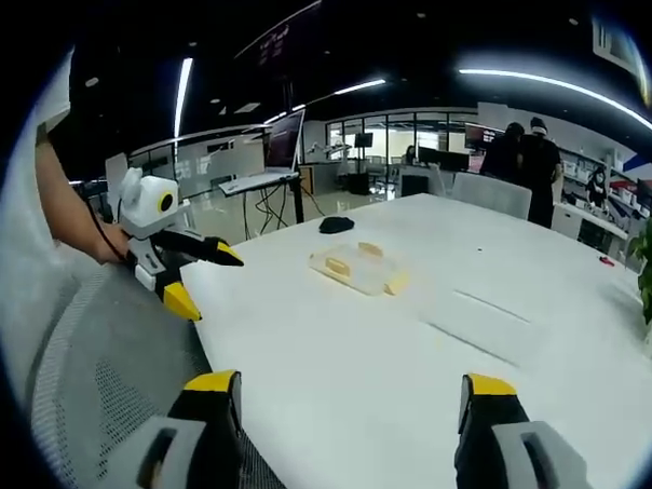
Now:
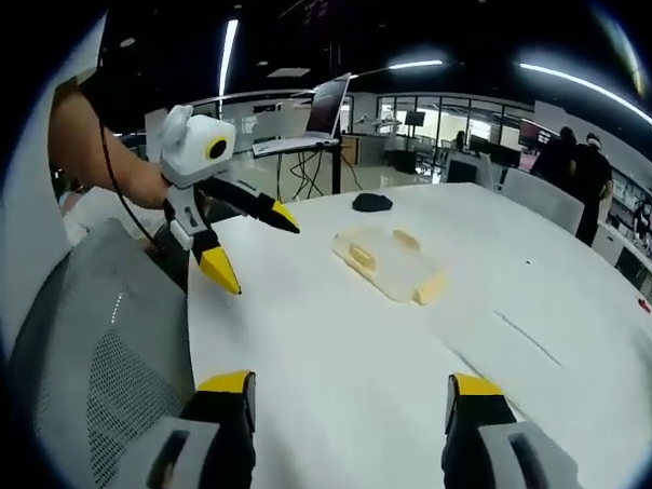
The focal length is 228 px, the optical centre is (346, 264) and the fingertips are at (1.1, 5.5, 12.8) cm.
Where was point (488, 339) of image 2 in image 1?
[454, 311]
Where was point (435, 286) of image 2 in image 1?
[401, 280]
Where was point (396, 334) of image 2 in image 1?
[376, 318]
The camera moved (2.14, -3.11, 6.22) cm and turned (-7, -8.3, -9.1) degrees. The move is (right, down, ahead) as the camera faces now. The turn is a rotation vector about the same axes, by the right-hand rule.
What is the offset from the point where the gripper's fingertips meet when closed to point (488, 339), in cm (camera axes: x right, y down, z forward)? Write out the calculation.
Same point in image 1: (454, 311)
Lens distortion: too large to triangulate
Depth ~ 23.0 cm
Right of the camera ~ 17.4 cm
Down from the camera ~ 9.2 cm
Offset = (right, down, depth) - fingertips = (17.4, 9.2, 23.0) - (1.1, 5.5, 12.8) = (16.3, 3.7, 10.2) cm
Is that point where the fingertips would close? no
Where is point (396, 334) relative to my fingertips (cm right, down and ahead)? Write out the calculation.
Same point in image 1: (376, 318)
Lens distortion: small
With the camera's turn undone = (376, 318) rotated by (7, 8.3, 9.1) degrees = (402, 297)
Parallax in y = 297 - 334 = -37 px
Pixels from centre = 297 - 264 = 33 px
Depth = (focal length * move down - pixels from centre * move ahead) / parallax = (228 * (-3.11) - 33 * 6.22) / (-37) = (-709.08 - 205.26) / (-37) = -914.34 / (-37) = 24.7 cm
Right of the camera ~ 5.7 cm
Down from the camera ~ 7.9 cm
Offset = (right, down, depth) - fingertips = (5.7, 7.9, 24.7) - (1.1, 5.5, 12.8) = (4.6, 2.4, 11.9) cm
Is that point where the fingertips would close? no
